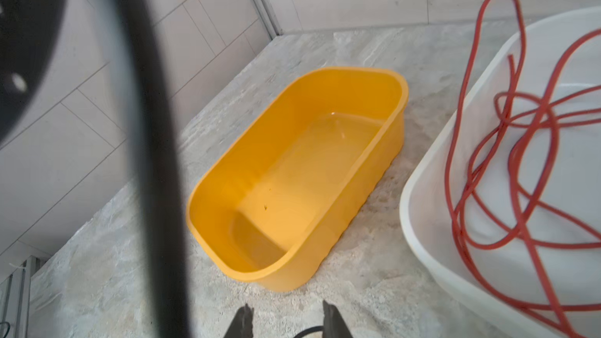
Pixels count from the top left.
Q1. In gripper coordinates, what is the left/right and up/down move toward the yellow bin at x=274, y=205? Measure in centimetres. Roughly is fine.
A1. 1 centimeter to the left; 9 centimeters down

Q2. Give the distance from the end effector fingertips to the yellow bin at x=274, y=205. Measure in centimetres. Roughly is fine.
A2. 22 centimeters

